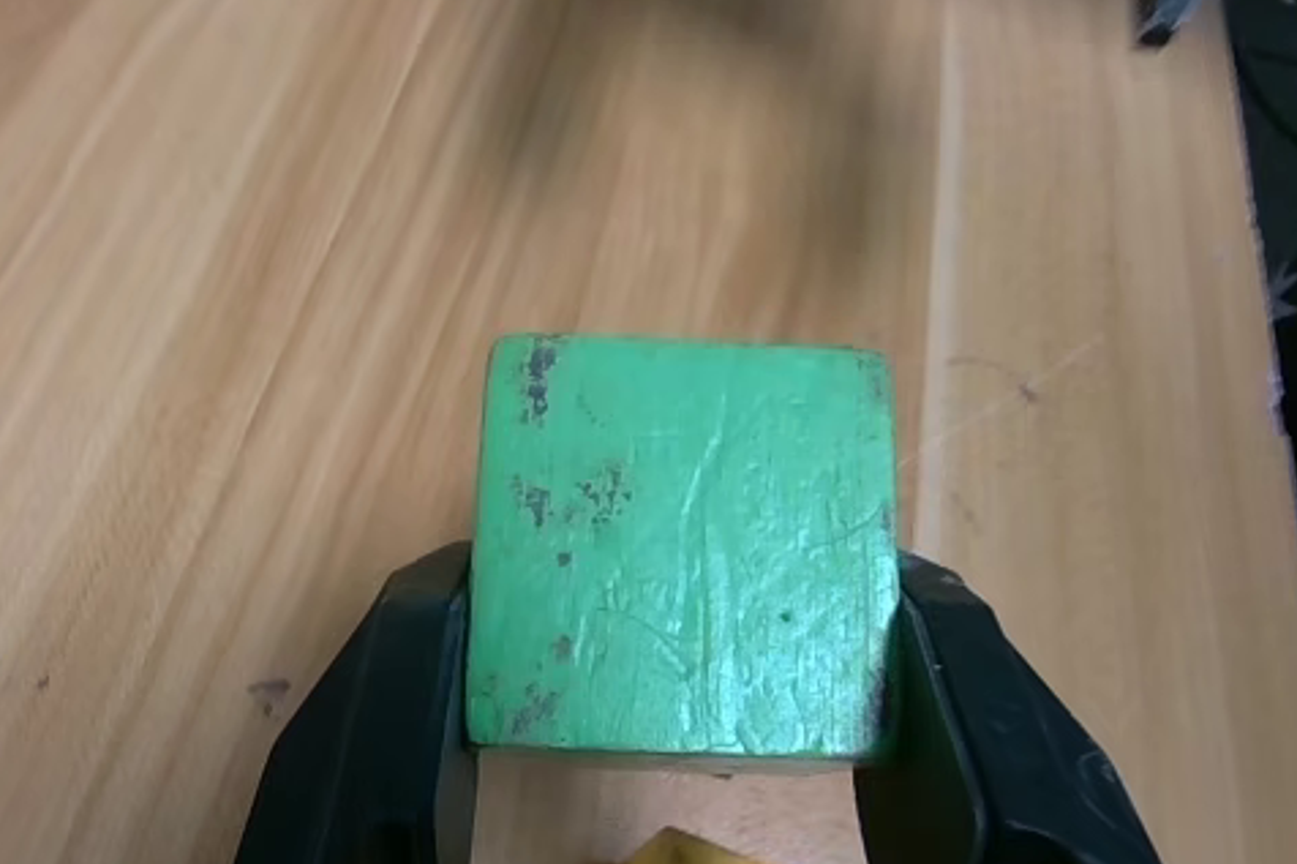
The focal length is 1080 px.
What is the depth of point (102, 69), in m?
0.26
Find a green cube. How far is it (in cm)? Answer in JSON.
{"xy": [685, 579], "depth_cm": 9.5}
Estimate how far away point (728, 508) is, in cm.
9.7
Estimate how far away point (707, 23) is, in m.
0.30
